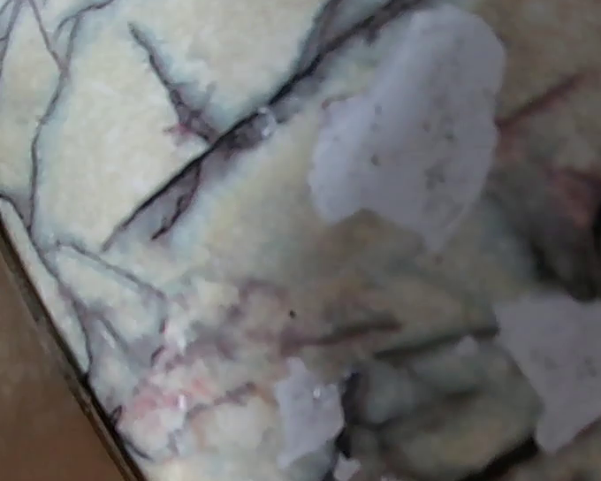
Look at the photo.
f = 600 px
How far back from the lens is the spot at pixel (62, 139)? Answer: roughly 127 mm
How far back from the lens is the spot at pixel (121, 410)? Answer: roughly 132 mm
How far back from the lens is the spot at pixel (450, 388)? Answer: roughly 81 mm
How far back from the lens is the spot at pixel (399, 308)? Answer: roughly 84 mm
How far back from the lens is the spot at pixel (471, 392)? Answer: roughly 79 mm
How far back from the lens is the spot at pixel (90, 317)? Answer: roughly 132 mm
